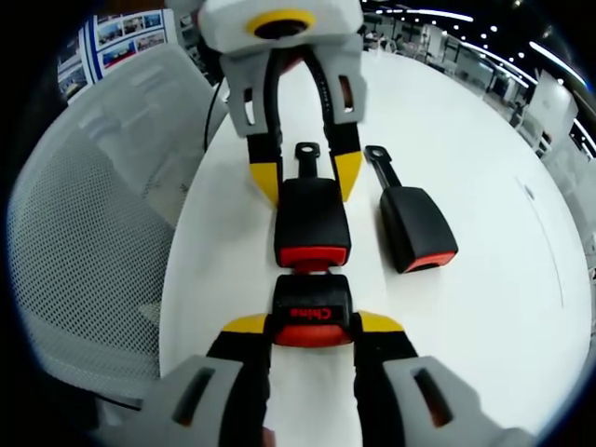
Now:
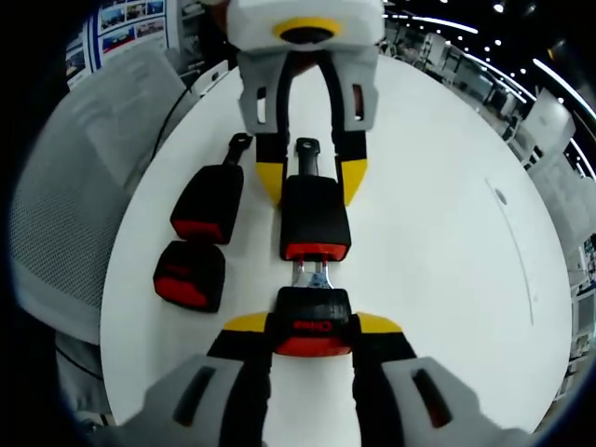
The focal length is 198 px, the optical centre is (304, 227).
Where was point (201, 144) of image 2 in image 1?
hidden
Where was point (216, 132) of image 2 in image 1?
hidden
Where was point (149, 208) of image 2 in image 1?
[210, 229]
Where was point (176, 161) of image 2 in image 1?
[231, 171]
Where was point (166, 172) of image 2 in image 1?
[221, 185]
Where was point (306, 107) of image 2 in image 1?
hidden
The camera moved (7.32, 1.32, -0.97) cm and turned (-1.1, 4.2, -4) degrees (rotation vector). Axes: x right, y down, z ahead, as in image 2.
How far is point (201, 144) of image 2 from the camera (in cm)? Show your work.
Same point in image 1: hidden, so can't triangulate
Estimated depth ~ 22.1 cm
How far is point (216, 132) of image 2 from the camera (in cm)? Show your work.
Same point in image 1: hidden, so can't triangulate
Estimated depth ~ 23.7 cm
